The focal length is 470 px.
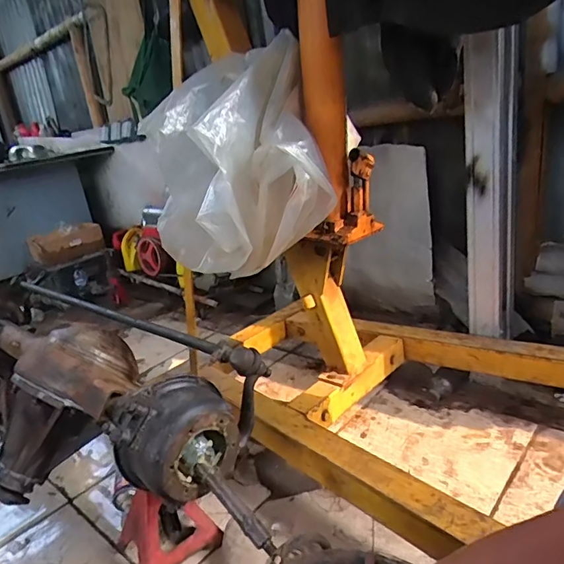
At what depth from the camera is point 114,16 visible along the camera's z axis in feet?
6.741

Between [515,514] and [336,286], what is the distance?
591 millimetres

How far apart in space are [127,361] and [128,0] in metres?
1.645

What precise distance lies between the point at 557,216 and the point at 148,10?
1708 mm

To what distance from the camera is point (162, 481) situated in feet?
2.320

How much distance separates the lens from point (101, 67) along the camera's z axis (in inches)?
91.12

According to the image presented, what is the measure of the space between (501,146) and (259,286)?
1.448m

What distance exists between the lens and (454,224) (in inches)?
60.52

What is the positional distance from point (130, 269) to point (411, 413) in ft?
5.740

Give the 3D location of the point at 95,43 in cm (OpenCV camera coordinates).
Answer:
(-88.9, -113.8, 225.0)

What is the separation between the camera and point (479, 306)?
4.015ft

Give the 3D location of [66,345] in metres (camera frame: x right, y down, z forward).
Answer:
(-0.435, 0.127, 0.953)

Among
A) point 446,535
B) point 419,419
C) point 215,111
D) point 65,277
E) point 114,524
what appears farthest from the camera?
point 65,277

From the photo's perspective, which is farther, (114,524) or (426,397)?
(426,397)

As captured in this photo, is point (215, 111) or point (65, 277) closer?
point (215, 111)

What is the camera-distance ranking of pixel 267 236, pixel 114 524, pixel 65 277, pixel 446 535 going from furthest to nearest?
1. pixel 65 277
2. pixel 114 524
3. pixel 267 236
4. pixel 446 535

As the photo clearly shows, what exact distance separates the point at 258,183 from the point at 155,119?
0.215m

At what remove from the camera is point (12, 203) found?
2410 mm

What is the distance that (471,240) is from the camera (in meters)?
1.156

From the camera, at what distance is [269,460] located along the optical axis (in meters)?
1.183

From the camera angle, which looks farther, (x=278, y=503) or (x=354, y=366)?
(x=354, y=366)

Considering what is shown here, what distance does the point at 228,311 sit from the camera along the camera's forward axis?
2.121 metres

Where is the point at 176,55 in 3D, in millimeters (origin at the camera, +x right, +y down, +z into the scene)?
(-237, -510, 1060)
